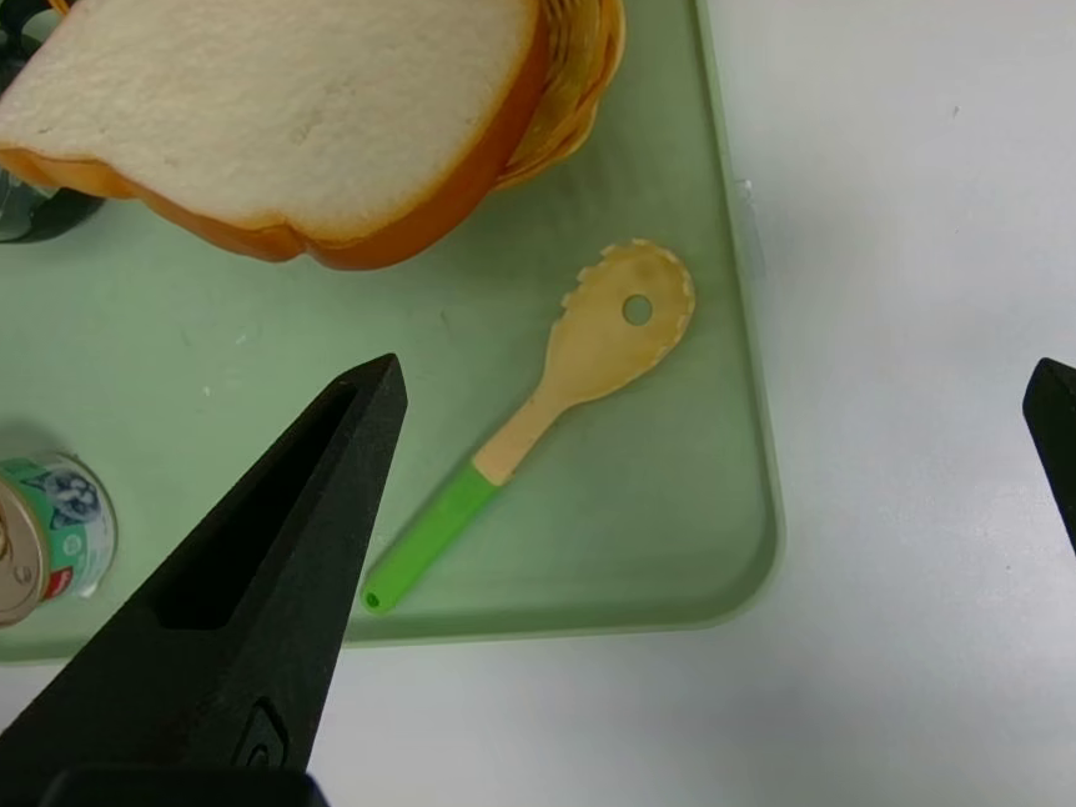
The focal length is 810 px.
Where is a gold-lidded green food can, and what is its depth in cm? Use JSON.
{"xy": [11, 520], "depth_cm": 30.7}
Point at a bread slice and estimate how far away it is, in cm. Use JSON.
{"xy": [293, 101], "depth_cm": 20.6}
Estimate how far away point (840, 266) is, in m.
0.250
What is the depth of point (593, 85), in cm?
20.7
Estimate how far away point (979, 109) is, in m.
0.233
